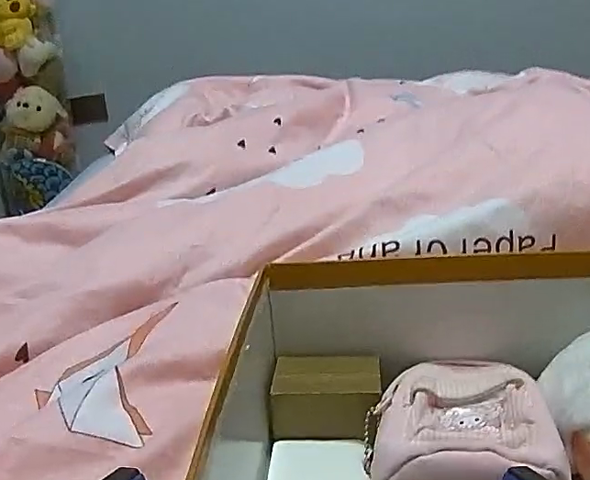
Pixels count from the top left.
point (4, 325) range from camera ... 49 cm
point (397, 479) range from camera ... 28 cm
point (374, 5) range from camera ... 193 cm
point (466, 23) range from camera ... 191 cm
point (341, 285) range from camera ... 38 cm
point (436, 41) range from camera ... 194 cm
